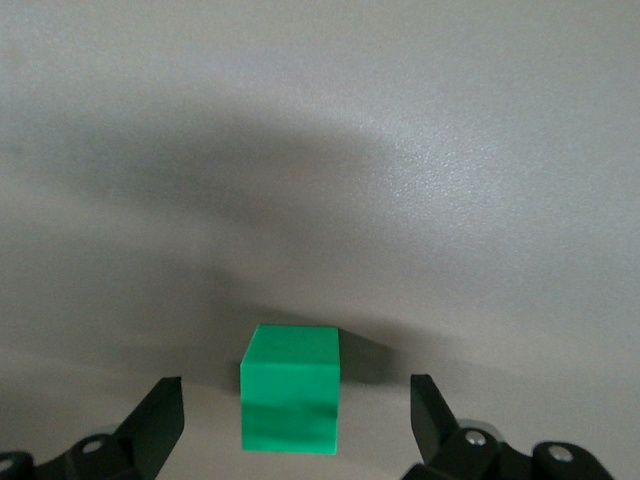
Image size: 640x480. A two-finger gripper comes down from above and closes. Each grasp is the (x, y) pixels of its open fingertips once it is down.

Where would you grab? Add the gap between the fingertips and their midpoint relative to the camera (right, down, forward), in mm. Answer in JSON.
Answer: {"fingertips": [[227, 370], [365, 375]], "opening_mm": 57, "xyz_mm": [-11, 54, 158]}

